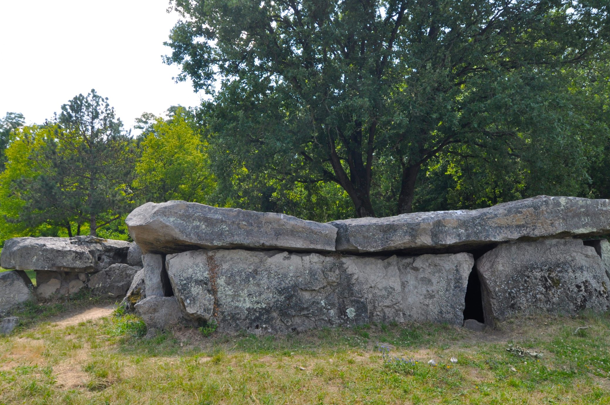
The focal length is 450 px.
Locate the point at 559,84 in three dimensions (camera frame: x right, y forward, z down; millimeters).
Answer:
(7957, 13755, -3693)

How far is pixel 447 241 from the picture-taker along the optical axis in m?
8.87

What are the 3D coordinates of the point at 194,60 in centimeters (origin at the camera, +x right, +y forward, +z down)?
(-381, 1532, -491)

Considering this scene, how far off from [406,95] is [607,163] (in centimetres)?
2021

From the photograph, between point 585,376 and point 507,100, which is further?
point 507,100

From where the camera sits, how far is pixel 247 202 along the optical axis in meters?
16.1

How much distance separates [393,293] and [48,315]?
827cm

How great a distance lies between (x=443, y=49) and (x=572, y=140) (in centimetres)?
487

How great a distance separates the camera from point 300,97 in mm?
13663

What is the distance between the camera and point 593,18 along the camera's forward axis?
1362 cm

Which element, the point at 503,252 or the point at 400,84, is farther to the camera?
the point at 400,84

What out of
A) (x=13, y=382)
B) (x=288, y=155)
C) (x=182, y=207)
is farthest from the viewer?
(x=288, y=155)

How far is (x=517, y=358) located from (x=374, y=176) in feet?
44.2

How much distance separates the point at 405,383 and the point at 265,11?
11500mm

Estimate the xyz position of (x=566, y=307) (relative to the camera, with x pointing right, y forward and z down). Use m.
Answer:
(5.30, 9.03, 2.12)

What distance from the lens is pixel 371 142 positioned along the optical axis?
15186 mm

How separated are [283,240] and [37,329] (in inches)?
227

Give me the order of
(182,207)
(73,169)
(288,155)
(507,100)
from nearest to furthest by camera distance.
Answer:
(182,207) → (507,100) → (288,155) → (73,169)

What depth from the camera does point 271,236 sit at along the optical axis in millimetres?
8746

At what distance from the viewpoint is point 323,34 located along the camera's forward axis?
529 inches

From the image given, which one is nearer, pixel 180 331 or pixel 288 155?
pixel 180 331

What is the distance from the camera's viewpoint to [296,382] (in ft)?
19.3

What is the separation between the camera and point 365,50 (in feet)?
49.5
